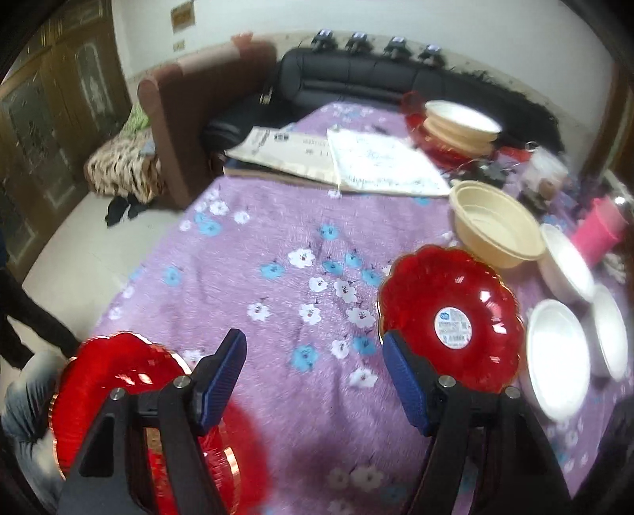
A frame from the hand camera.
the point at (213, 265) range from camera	245 mm
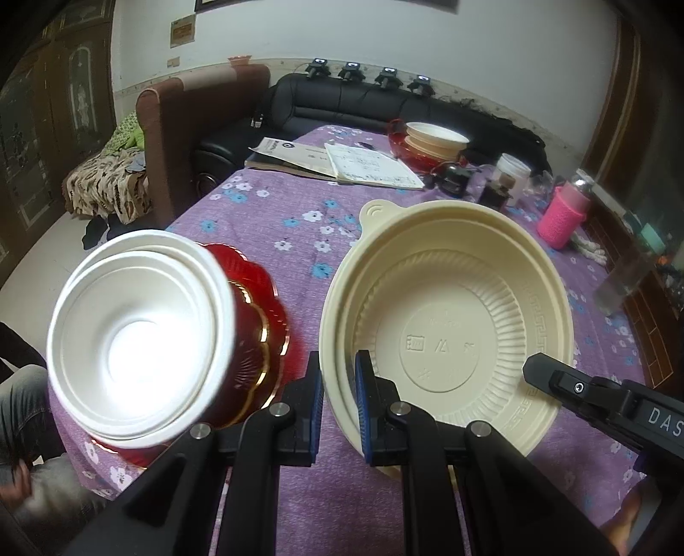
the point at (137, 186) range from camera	1063 mm
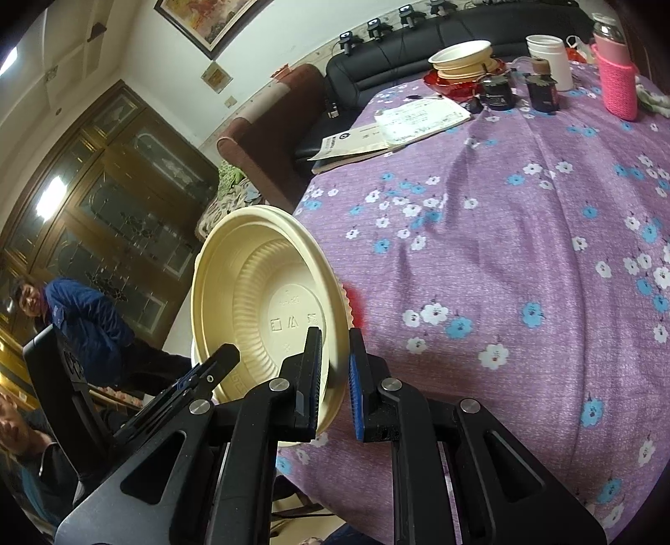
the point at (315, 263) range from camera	113 mm
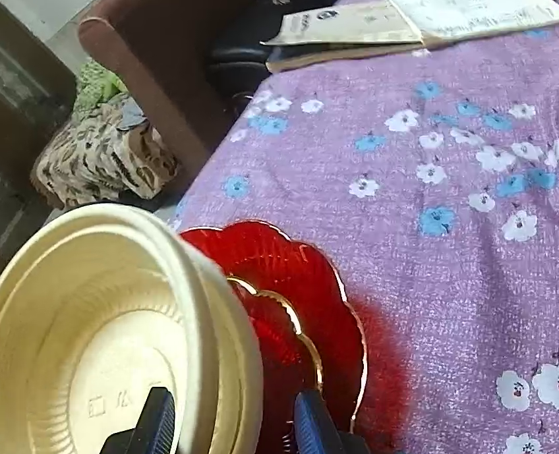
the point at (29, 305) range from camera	165 mm
